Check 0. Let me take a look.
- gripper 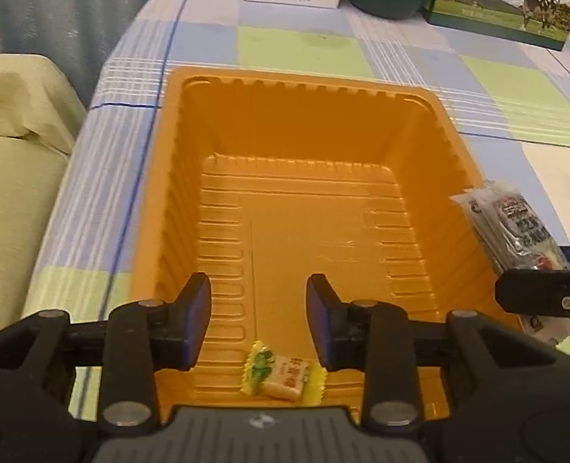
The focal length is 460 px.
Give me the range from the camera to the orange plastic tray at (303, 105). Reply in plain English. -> The depth at the orange plastic tray at (303, 105) is 13.1 inches.
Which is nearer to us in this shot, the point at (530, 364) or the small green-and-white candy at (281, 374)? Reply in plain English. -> Weighing the point at (530, 364) against the small green-and-white candy at (281, 374) for camera distance, the nearer is the point at (530, 364).
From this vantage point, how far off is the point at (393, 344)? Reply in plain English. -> The point at (393, 344) appears at a camera distance of 3.4 inches.
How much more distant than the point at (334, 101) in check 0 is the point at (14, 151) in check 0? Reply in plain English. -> The distance from the camera to the point at (14, 151) in check 0 minus the distance to the point at (334, 101) in check 0 comes out to 17.0 inches.
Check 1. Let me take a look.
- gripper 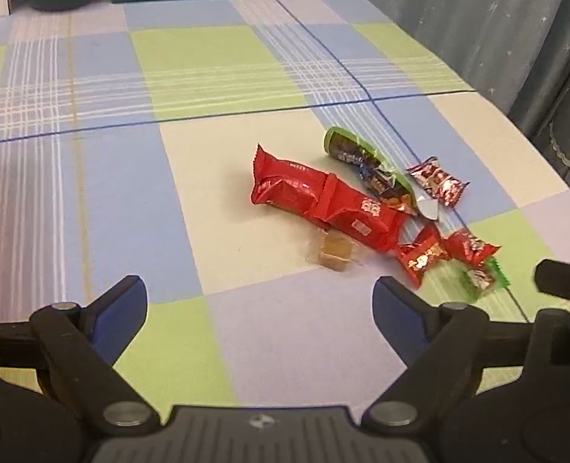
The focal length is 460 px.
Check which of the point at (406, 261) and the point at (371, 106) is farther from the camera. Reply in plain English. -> Of the two, the point at (406, 261) and the point at (371, 106), the farther is the point at (371, 106).
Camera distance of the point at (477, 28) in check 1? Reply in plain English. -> Measured from the camera, the point at (477, 28) in check 1 is 42.3 inches away.
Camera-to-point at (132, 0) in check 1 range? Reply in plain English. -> The camera sees the point at (132, 0) in check 1 at a depth of 20.3 inches.
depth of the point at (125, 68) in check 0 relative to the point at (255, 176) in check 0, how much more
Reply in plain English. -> Along the optical axis, the point at (125, 68) in check 0 lies beyond the point at (255, 176) in check 0 by 2.6 inches.
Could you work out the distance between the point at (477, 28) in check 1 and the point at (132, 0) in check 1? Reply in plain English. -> distance from the point at (477, 28) in check 1 to the point at (132, 0) in check 1 is roughly 37.4 inches
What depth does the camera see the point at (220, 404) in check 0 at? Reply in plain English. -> The point at (220, 404) in check 0 is at a depth of 9.3 inches.
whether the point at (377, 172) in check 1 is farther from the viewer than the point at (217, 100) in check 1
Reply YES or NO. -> NO
